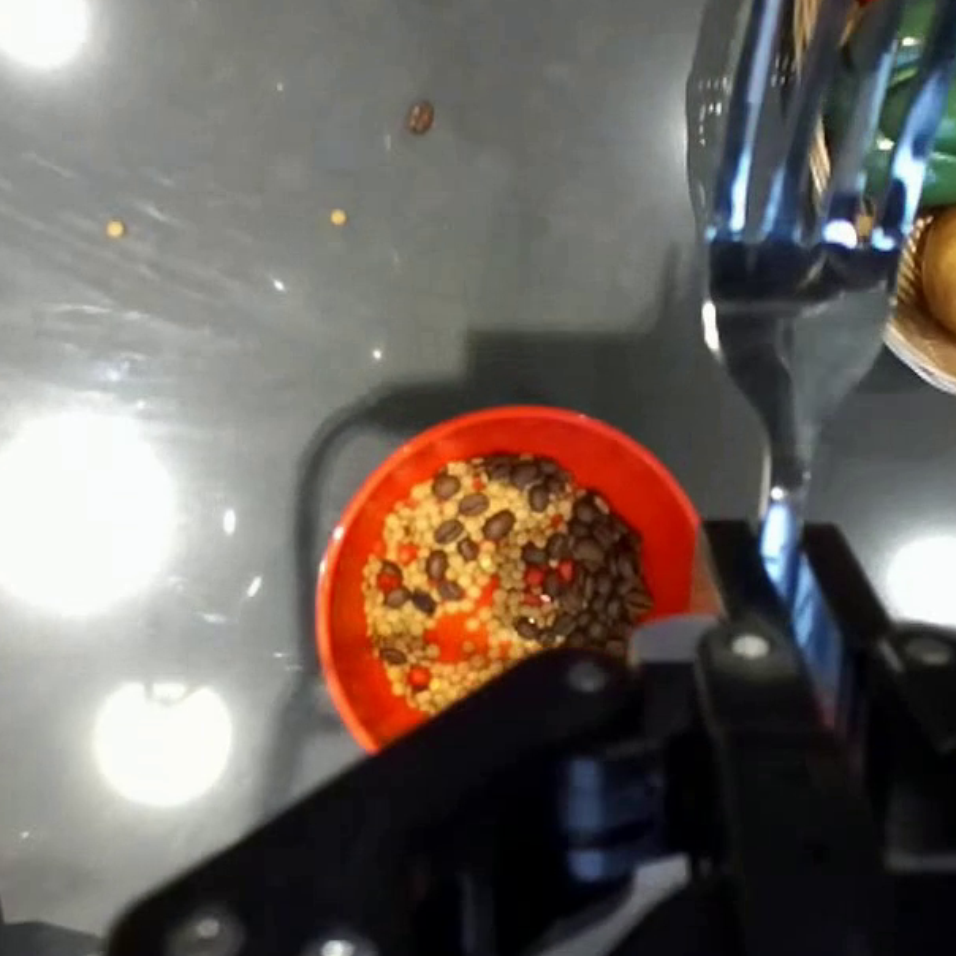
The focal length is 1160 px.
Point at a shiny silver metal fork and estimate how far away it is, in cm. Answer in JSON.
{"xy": [803, 271], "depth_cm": 15.1}
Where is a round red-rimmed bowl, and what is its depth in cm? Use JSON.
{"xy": [586, 445], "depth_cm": 41.7}
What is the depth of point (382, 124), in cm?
43.7
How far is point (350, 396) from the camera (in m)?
0.435
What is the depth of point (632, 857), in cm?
12.4
